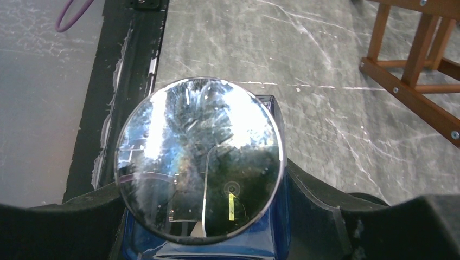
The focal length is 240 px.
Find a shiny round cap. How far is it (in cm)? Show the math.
Location: (200, 165)
Opposite edges: (123, 199), (274, 123)
Size in the image = sqrt((274 - 123)**2 + (199 - 123)**2) = 169 px
Real size ~ 5.7 cm
Distance = focal length * real size / size in the image = 240 * 5.7 / 169 = 8.1 cm
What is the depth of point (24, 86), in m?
0.432
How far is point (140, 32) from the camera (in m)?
0.449
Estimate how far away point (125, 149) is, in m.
0.077
